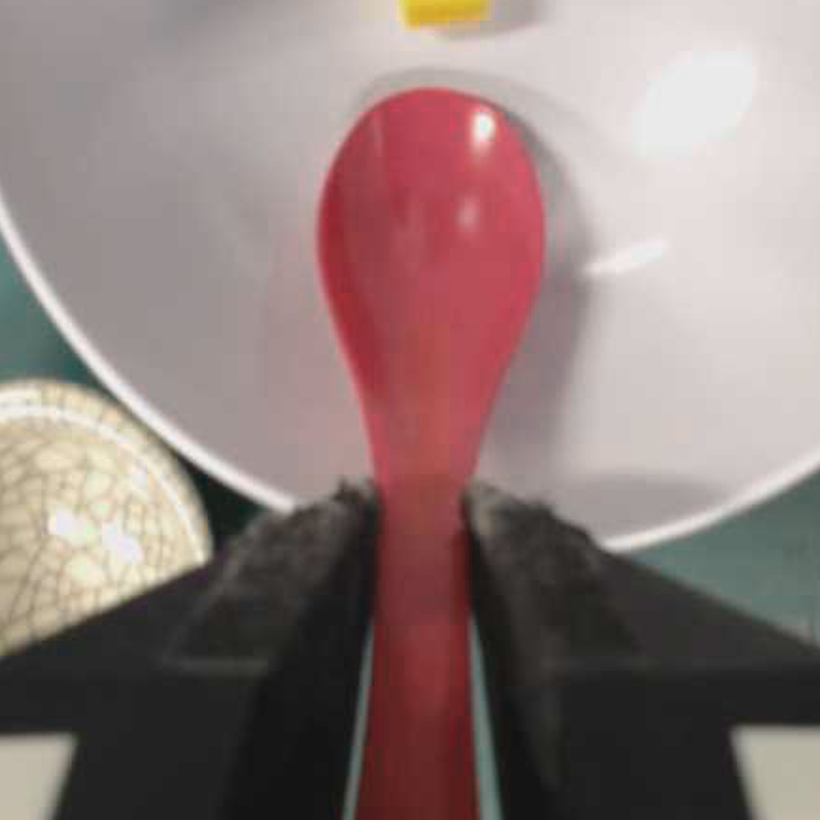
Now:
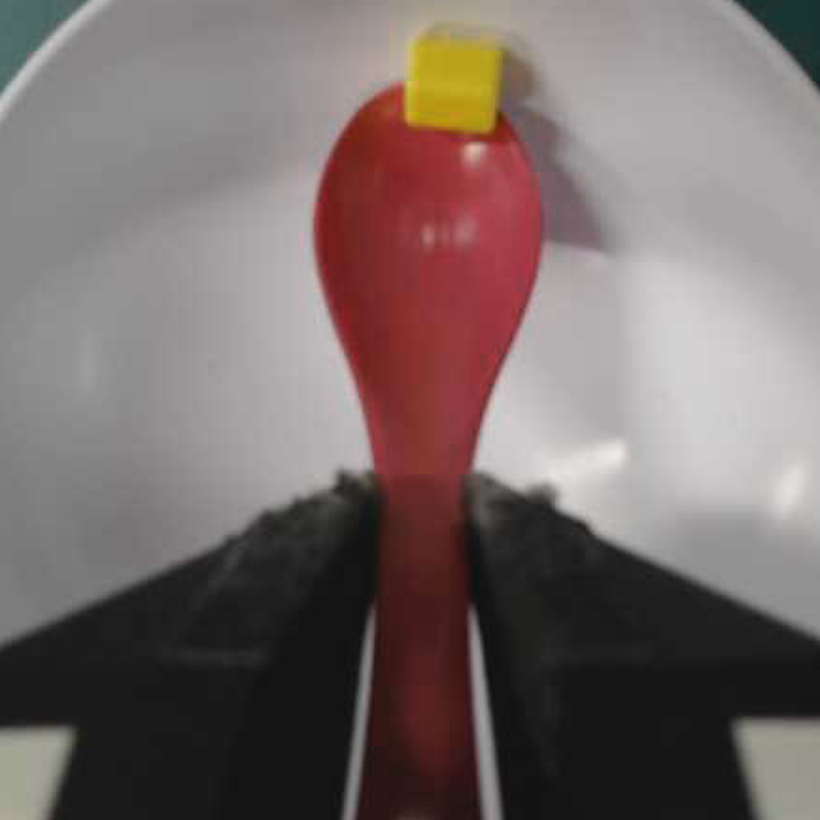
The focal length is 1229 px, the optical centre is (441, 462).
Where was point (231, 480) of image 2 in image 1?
[291, 63]
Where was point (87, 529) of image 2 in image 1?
[130, 108]
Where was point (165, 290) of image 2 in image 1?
out of view
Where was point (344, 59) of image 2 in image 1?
out of view
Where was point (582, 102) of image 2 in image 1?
out of view
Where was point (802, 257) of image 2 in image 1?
out of view
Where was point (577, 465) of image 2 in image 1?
[690, 45]
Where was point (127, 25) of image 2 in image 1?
out of view
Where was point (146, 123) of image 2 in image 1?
out of view
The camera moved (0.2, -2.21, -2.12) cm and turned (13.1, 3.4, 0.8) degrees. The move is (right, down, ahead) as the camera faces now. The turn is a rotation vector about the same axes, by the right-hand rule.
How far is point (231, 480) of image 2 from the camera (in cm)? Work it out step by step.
In image 1: (291, 63)
Lens distortion: small
With the camera's turn undone = (291, 63) rotated by (-13.1, -3.4, -0.8) degrees = (221, 357)
Parallax in y = 357 - 480 = -123 px
Pixels from centre = 357 - 462 = -105 px
Depth = (focal length * move down - pixels from centre * move ahead) / parallax = (1229 * (-2.21) - (-105) * (-2.12)) / (-123) = (-2716.09 - 222.6) / (-123) = -2938.69 / (-123) = 23.9 cm
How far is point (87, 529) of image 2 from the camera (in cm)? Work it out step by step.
In image 1: (130, 108)
Lens distortion: small
With the camera's turn undone = (130, 108) rotated by (-13.1, -3.4, -0.8) degrees = (61, 400)
Parallax in y = 400 - 529 = -129 px
Pixels from centre = 400 - 462 = -62 px
Depth = (focal length * move down - pixels from centre * move ahead) / parallax = (1229 * (-2.21) - (-62) * (-2.12)) / (-129) = (-2716.09 - 131.44) / (-129) = -2847.53 / (-129) = 22.1 cm
